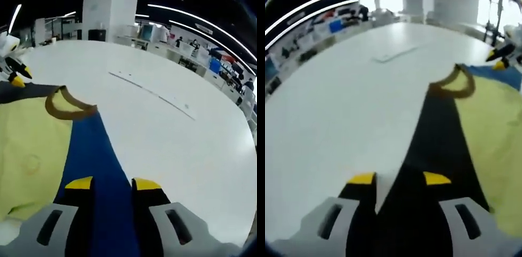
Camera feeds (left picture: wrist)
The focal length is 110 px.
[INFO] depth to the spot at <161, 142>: 18.8 cm
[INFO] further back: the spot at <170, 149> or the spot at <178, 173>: the spot at <170, 149>
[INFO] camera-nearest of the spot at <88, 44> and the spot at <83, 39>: the spot at <88, 44>
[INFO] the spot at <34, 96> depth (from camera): 20.3 cm
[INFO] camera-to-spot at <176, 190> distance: 13.6 cm
